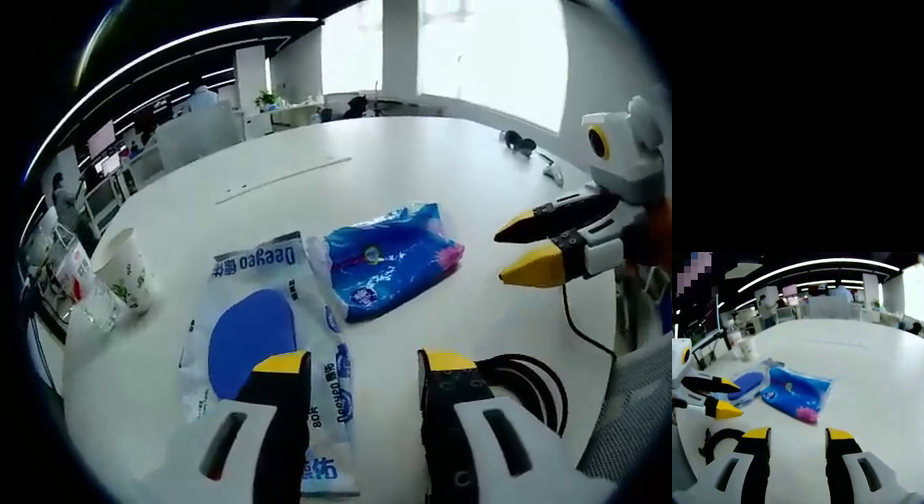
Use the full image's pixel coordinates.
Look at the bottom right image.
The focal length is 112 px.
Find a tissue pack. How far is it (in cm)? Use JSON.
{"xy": [794, 394], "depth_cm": 20.8}
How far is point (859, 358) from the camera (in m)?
0.289
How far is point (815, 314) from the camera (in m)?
1.098
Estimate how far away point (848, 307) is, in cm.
90.0
